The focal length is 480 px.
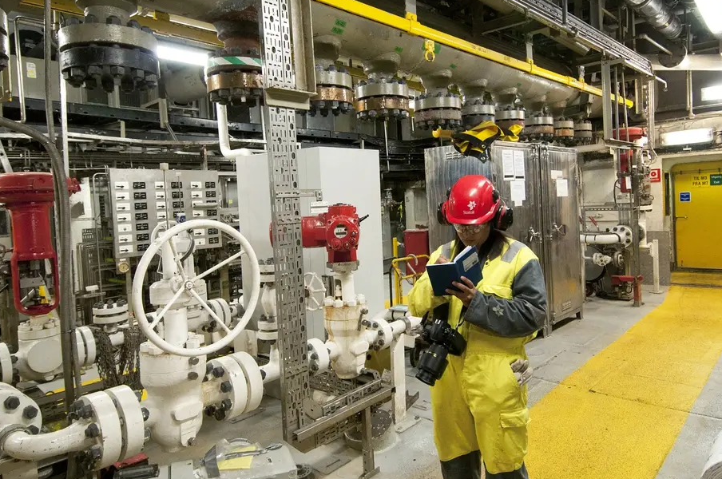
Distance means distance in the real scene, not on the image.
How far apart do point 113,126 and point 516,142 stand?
4590mm

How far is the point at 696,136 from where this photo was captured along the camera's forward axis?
23.0 feet

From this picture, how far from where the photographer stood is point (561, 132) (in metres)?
5.41

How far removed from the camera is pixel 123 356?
3.56 meters

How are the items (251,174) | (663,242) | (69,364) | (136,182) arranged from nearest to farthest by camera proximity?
(69,364), (251,174), (136,182), (663,242)

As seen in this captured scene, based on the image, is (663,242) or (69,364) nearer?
(69,364)

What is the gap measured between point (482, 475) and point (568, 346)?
8.20 ft

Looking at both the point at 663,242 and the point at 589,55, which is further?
the point at 663,242

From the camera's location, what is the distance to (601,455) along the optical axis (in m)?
2.71

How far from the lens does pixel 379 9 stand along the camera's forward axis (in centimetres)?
270

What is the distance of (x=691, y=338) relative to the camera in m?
4.60

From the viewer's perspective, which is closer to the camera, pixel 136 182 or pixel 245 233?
pixel 245 233

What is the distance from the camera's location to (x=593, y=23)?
4815mm

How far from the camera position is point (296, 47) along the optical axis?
2037 mm

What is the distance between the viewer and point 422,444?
2998 mm

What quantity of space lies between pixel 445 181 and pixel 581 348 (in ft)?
6.90

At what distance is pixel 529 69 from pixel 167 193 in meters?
3.76

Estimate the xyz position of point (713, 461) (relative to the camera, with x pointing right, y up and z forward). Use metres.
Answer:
(1.30, -0.82, 1.71)

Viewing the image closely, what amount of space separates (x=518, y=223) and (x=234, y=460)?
3.92 m

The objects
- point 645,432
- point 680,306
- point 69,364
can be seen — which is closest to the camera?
point 69,364

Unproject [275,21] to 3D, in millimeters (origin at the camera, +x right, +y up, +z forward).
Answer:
(-347, 898, 1962)

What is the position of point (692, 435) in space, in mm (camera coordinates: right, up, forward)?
(2044, -1206, 2848)

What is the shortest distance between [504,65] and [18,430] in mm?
3733
